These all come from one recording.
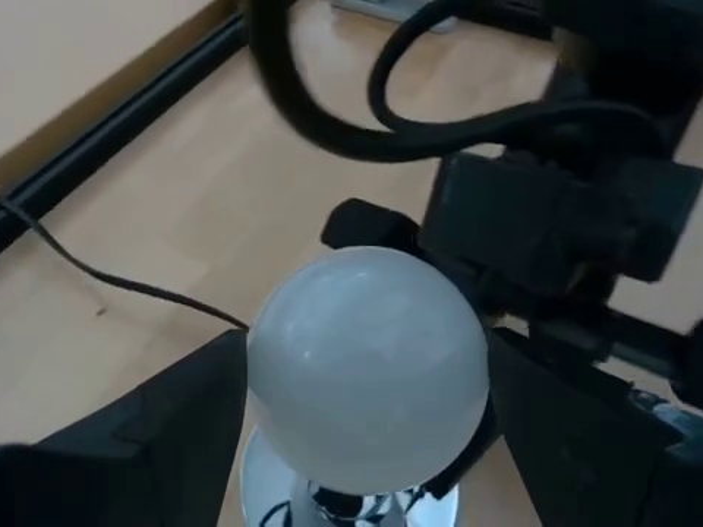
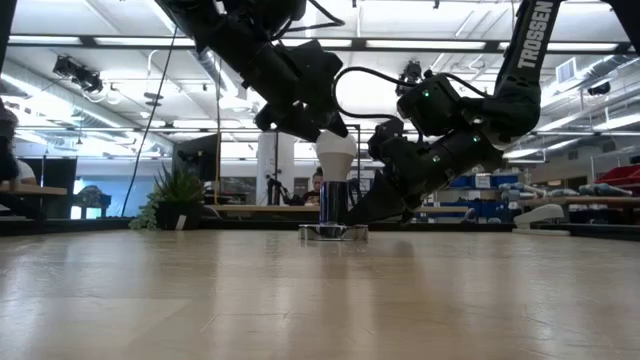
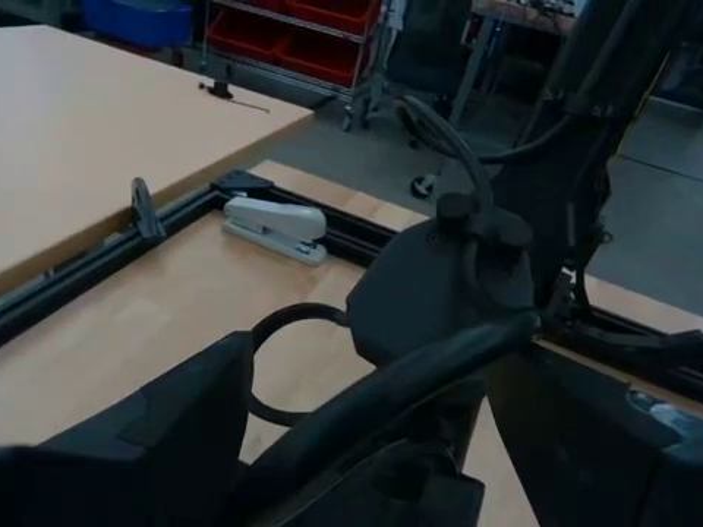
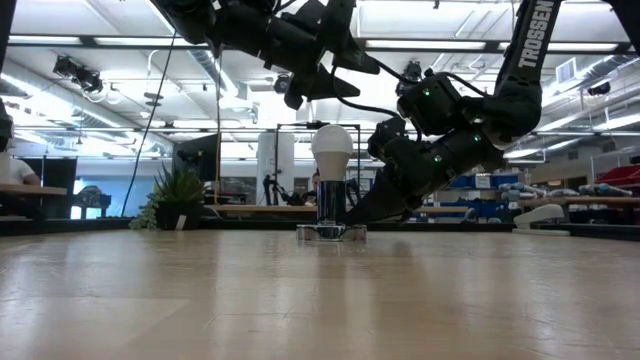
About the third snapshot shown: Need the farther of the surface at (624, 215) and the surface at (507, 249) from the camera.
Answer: the surface at (624, 215)
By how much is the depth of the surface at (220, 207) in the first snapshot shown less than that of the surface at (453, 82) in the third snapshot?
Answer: 242.2 centimetres
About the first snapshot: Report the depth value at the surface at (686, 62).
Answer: 12.3 centimetres
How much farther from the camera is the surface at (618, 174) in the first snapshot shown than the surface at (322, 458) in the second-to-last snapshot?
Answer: 5.0 centimetres
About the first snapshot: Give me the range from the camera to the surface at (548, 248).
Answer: 12.6 centimetres
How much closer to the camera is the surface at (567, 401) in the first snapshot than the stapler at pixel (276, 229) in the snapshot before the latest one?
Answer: 42.6 centimetres
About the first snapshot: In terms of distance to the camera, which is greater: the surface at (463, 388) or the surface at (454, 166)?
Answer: the surface at (454, 166)
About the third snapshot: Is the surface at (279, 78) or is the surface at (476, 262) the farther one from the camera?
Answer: the surface at (279, 78)
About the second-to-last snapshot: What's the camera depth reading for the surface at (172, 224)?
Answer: 48.6 centimetres
